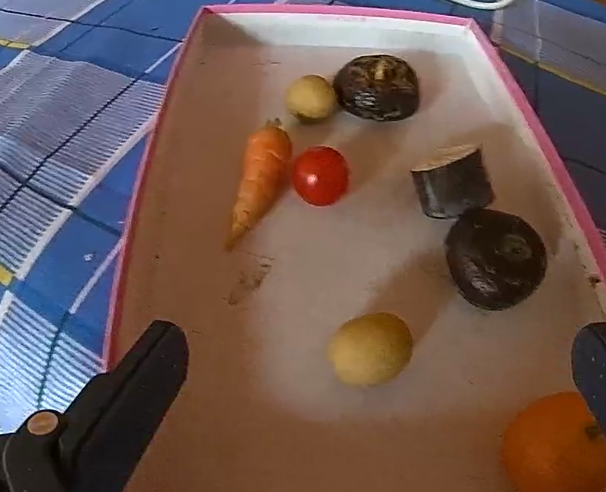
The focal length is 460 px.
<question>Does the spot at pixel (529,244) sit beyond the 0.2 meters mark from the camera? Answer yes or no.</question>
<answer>no</answer>
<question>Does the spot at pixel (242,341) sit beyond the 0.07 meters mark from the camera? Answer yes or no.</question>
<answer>yes</answer>
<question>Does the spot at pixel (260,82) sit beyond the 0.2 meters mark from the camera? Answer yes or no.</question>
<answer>yes</answer>
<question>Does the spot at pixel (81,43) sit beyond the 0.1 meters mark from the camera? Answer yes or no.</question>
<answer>yes</answer>
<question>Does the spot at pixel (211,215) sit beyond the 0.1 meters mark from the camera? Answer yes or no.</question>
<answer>yes</answer>
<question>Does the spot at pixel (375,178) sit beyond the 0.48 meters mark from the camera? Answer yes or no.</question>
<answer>no</answer>
